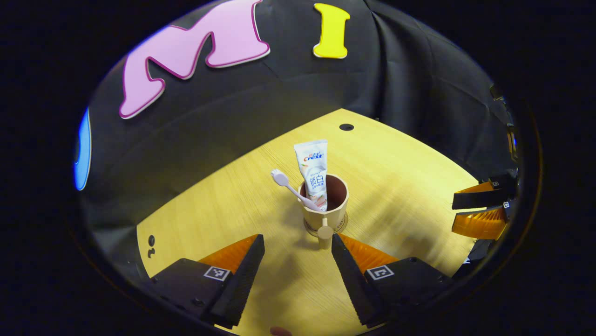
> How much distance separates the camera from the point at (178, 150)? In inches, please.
The point at (178, 150) sits about 11.2 in away.
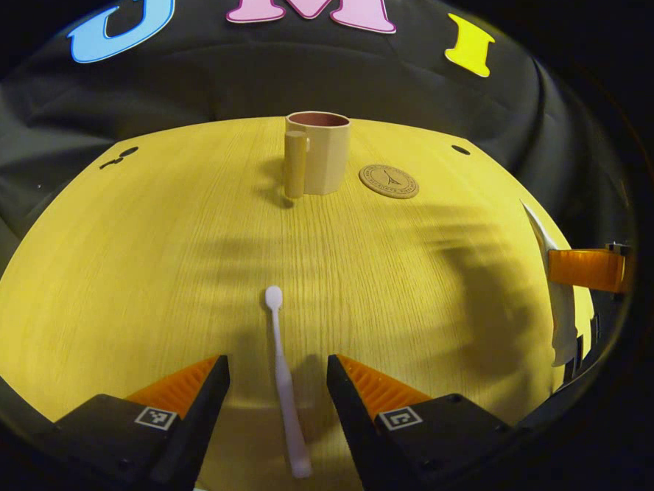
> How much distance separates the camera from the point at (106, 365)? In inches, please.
The point at (106, 365) sits about 4.3 in away.
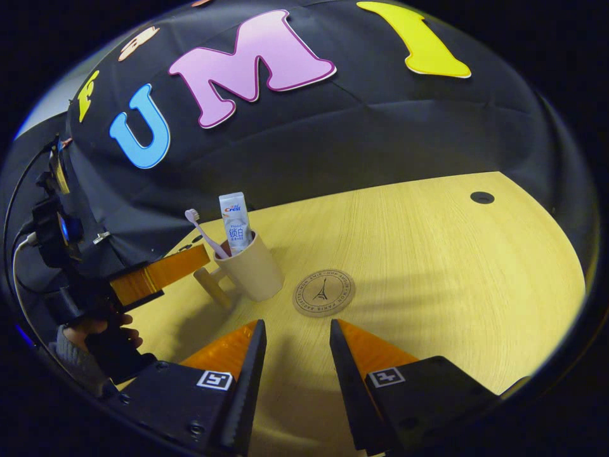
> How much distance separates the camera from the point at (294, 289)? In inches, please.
The point at (294, 289) sits about 11.0 in away.
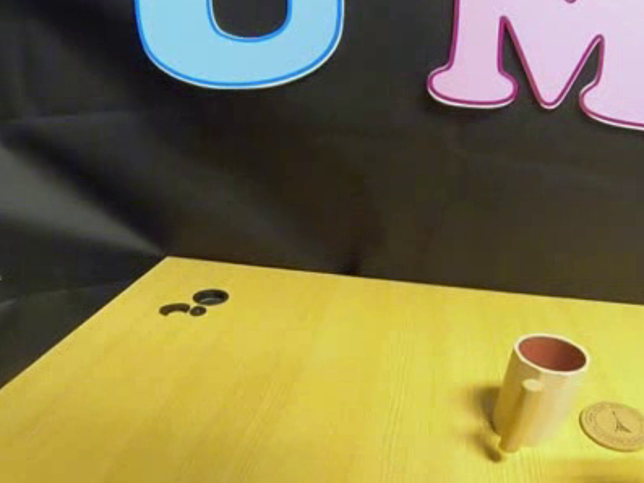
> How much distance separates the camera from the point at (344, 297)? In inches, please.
The point at (344, 297) sits about 30.7 in away.
